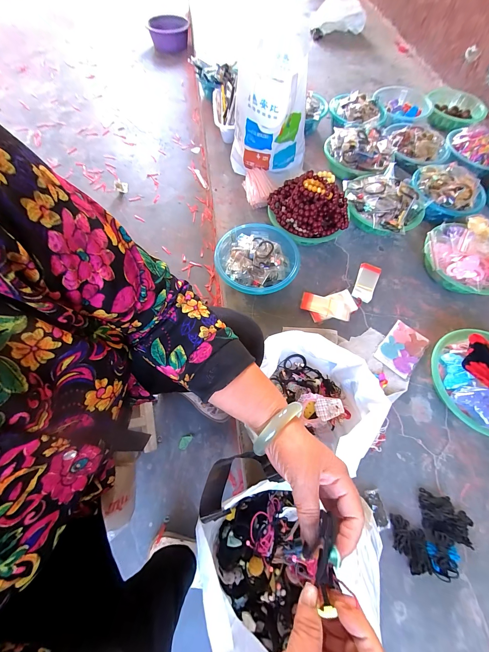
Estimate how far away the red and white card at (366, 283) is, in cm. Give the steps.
Edge pixels: (374, 266), (361, 302)
True size ≈ 11.0 cm
Apparent size = √((374 - 361)² + (302 - 266)²) = 38 px
Focal length ≈ 250 px
Depth = focal length · true size / apparent size = 250 · 11.0 / 38 = 72.4 cm
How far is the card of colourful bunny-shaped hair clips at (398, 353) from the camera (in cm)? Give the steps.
Edge pixels: (416, 331), (389, 369)
True size ≈ 12.0 cm
Apparent size = √((416 - 389)² + (369 - 331)²) = 47 px
Depth = focal length · true size / apparent size = 250 · 12.0 / 47 = 63.8 cm
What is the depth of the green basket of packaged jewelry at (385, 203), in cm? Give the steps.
Edge pixels: (349, 217), (417, 191)
True size ≈ 22.9 cm
Apparent size = √((417 - 349)² + (217 - 191)²) = 73 px
Depth = focal length · true size / apparent size = 250 · 22.9 / 73 = 78.4 cm
